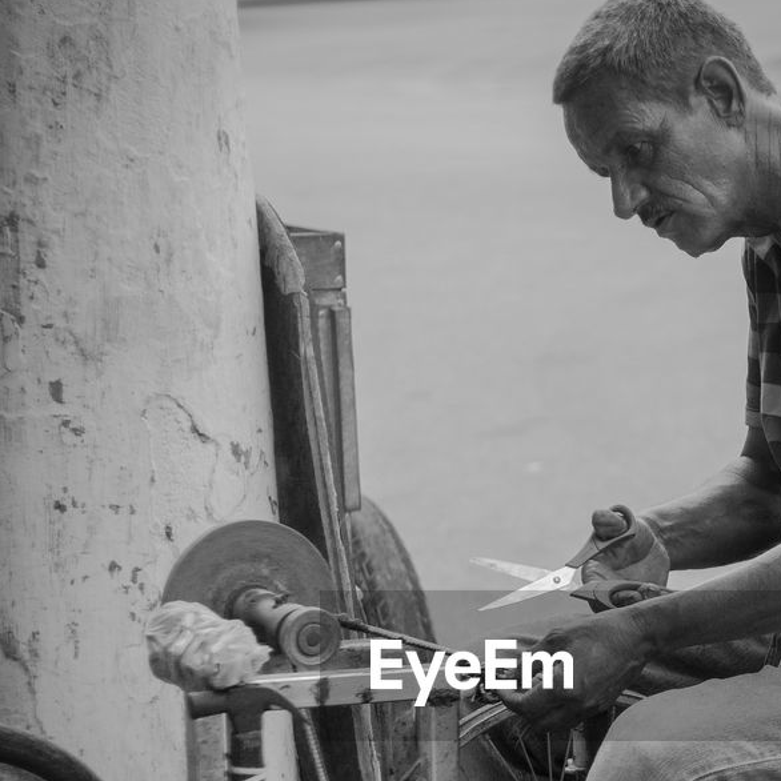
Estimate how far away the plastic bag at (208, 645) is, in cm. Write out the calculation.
Edges: (147, 649), (270, 649)
Physical span ~ 14.5 cm
Span in pixels = 270 - 147 = 123 px
Focal length ~ 2210 px
Depth = focal length * physical span / span in pixels = 2210 * 14.5 / 123 = 260.5 cm
